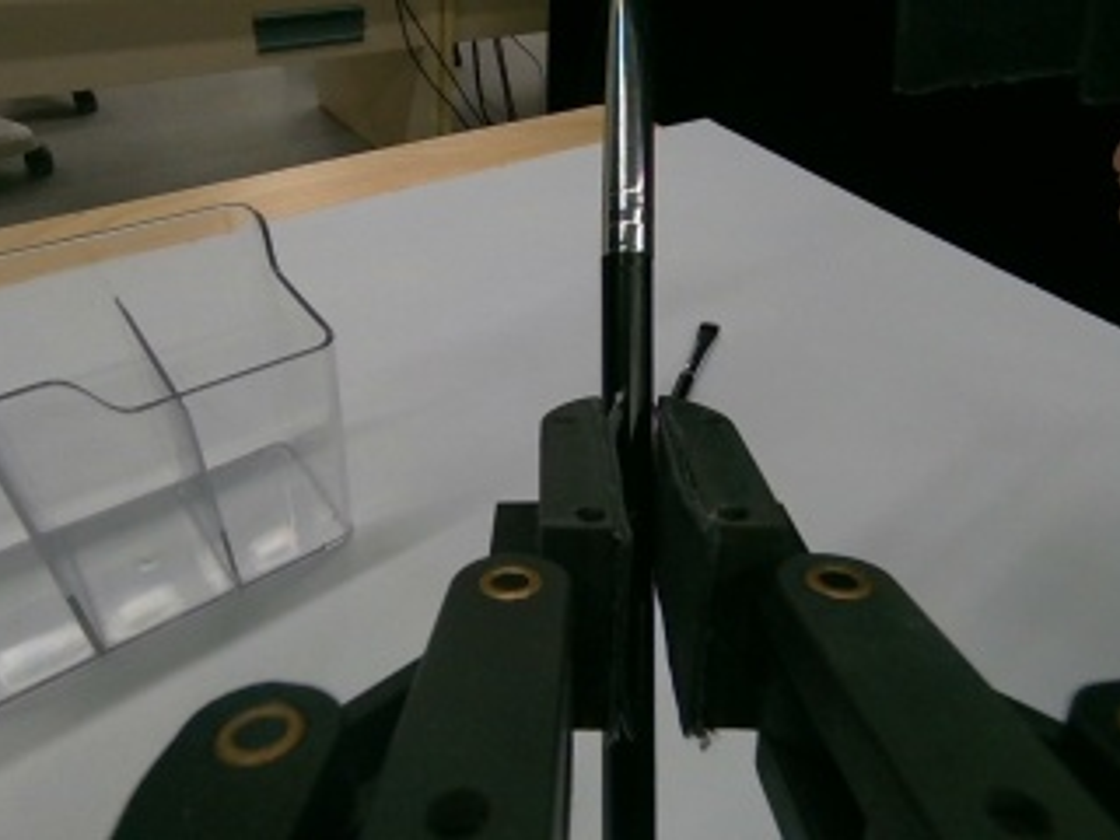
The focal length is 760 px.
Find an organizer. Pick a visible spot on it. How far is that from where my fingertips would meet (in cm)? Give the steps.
Where the fingertips would meet: pixel (619, 470), depth ~ 11.4 cm
Organizer: pixel (82, 460), depth ~ 18.1 cm
Forward = object depth - fingertip depth = 18.1 - 11.4 = 6.7 cm
Right of the fingertips ~ -12.3 cm
Down from the fingertips ~ 0.2 cm
Total distance = sqrt(forward**2 + right**2 + down**2) = sqrt(6.7**2 + (-12.3)**2 + 0.2**2) = 14.0 cm
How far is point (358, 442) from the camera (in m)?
0.301
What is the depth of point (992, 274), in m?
0.458
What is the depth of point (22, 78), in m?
1.168
